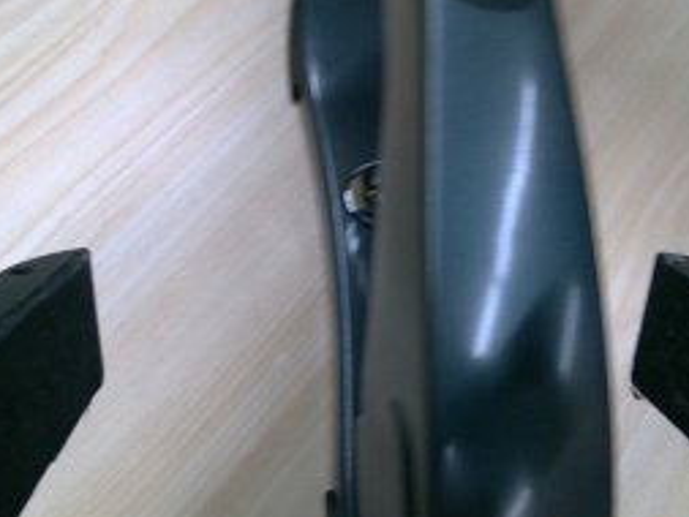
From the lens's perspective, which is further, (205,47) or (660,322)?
(205,47)

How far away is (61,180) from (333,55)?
9.6cm

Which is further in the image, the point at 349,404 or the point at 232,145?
the point at 232,145

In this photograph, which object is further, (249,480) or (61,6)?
(61,6)

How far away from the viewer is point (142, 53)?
0.670ft

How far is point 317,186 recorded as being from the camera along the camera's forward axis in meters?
0.198

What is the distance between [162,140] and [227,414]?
9.2 centimetres

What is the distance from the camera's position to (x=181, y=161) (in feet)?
0.631

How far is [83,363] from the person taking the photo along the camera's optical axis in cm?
9.0

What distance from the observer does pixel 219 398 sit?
0.169m

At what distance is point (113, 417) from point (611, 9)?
25.0 cm

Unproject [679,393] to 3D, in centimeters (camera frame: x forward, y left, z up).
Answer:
(8.9, -5.0, -2.0)

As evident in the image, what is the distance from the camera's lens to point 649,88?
0.242 metres

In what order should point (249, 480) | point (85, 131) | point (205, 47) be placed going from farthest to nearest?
point (205, 47), point (85, 131), point (249, 480)

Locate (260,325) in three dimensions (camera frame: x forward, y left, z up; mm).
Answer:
(178, 26, -20)

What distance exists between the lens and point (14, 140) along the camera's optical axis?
0.184 metres

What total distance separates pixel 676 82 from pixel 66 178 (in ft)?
0.776

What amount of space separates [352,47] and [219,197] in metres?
0.067

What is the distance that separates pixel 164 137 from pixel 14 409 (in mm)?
138

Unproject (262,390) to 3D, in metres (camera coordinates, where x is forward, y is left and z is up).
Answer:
(0.172, 0.024, -0.039)

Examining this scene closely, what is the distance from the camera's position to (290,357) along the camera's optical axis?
177 millimetres

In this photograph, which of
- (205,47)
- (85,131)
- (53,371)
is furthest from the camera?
(205,47)

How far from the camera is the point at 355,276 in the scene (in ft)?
0.569
